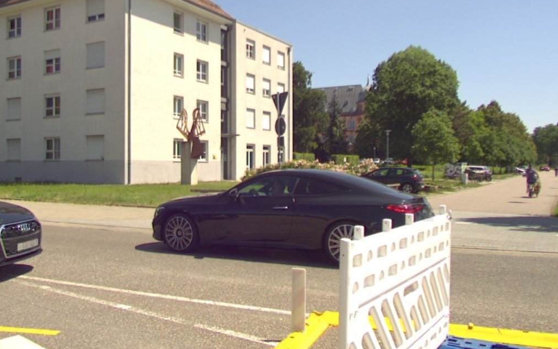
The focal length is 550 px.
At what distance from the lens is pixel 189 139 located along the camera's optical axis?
35859 millimetres

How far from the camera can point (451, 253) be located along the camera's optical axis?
7.68m

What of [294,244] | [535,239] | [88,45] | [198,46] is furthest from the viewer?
[198,46]

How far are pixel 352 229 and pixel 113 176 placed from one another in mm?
24862

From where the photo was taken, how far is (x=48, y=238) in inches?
275

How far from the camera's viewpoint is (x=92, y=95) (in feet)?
103

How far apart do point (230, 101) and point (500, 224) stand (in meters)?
35.6

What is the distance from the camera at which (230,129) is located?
42.2m

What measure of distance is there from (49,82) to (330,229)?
2969cm

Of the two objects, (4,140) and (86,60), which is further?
(4,140)

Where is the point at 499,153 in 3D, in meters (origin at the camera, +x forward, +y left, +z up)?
(82.00, -29.68, 2.98)

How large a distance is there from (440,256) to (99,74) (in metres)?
27.4

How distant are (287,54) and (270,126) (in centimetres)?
733

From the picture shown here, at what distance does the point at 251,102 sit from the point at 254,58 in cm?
363

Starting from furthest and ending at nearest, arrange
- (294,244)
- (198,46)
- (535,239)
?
(198,46) → (294,244) → (535,239)

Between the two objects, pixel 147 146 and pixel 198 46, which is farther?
pixel 198 46

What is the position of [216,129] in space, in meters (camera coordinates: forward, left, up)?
(39.04, 4.47, 3.08)

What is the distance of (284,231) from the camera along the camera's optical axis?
28.1 ft

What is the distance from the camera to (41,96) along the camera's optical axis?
3323 centimetres

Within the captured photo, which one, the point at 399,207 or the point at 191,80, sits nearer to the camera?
the point at 399,207

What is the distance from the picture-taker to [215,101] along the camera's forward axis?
128ft

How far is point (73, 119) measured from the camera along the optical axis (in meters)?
32.1

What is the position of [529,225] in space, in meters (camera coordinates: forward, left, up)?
(7.50, -3.04, -0.61)
